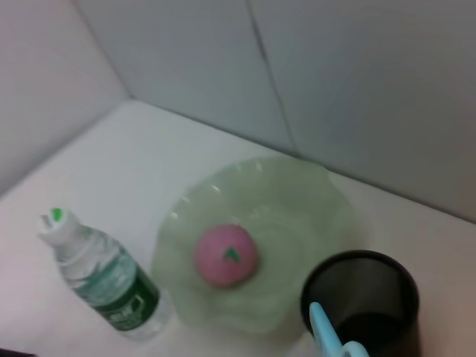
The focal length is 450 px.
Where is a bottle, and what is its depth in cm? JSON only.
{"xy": [97, 267], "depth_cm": 41.1}
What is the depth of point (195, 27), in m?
0.559
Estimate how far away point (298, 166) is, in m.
0.510
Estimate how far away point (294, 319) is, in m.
0.445
